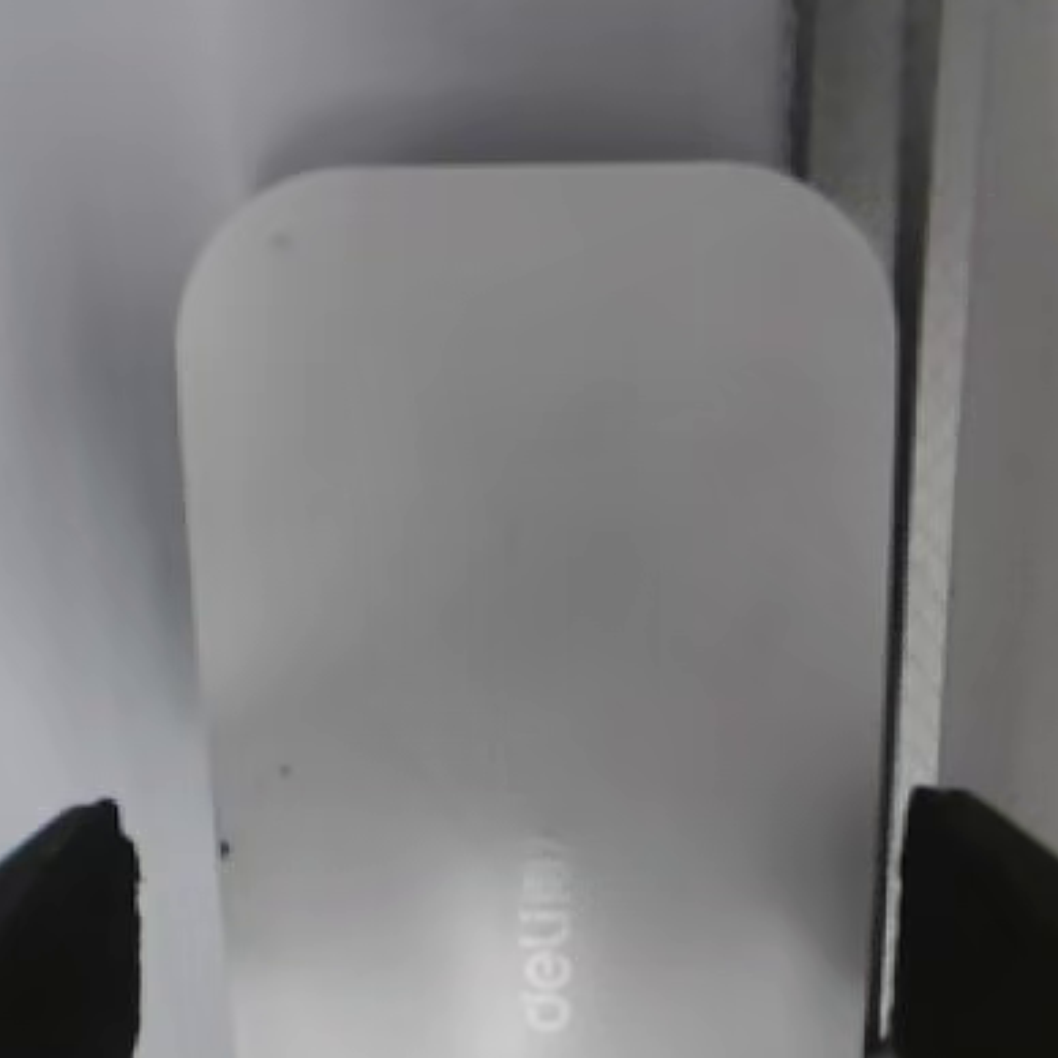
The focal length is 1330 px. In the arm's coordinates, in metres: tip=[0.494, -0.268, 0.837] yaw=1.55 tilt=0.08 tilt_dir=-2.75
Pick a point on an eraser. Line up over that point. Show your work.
Eraser: pixel (543, 710)
Where the gripper would land: (512, 859)
Offset right in the image ≈ 0.003 m
Offset up in the image ≈ 0.014 m
Image right, in the arm's axes = (cos(yaw), sin(yaw)) = (cos(1.55), sin(1.55)) = (0.021, 1.000)
Image up, in the arm's axes = (-sin(yaw), cos(yaw)) = (-1.000, 0.021)
Move = offset right * image right + offset up * image up = 0.003 * (0.021, 1.000) + 0.014 * (-1.000, 0.021) = (-0.014, 0.003) m
New position = tip + move = (0.494, -0.268) + (-0.014, 0.003) = (0.480, -0.265) m
Distance to move = sqrt((-0.014)^2 + 0.003^2) = 0.014 m
Already lined up (within 0.02 m)? 0.014 < 0.02, so yes
